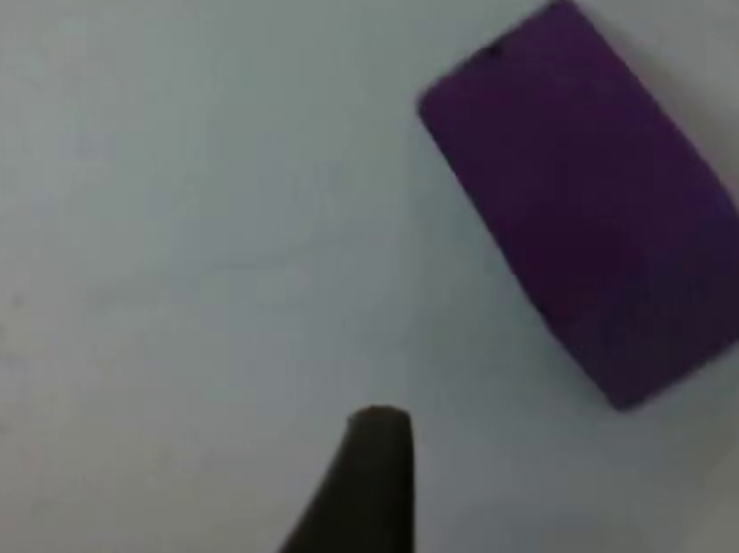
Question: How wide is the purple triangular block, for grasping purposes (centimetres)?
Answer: 2.9 cm

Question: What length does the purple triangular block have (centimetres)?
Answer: 6.0 cm

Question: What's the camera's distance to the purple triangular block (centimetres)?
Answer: 14.5 cm

